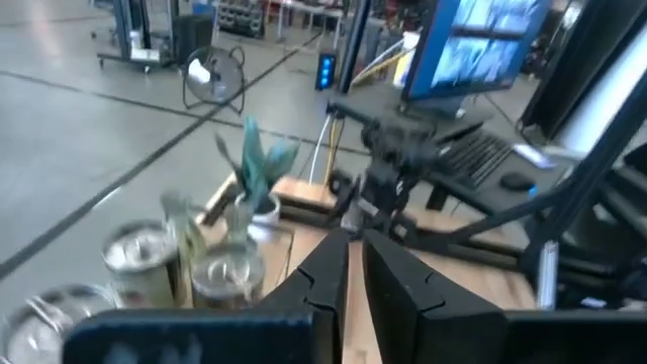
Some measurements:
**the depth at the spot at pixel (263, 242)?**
72.4 centimetres

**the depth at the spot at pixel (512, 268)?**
78.7 centimetres

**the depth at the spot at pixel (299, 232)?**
77.7 centimetres

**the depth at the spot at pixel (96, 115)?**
276.5 centimetres

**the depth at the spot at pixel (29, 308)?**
29.1 centimetres

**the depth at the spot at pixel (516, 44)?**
115.0 centimetres

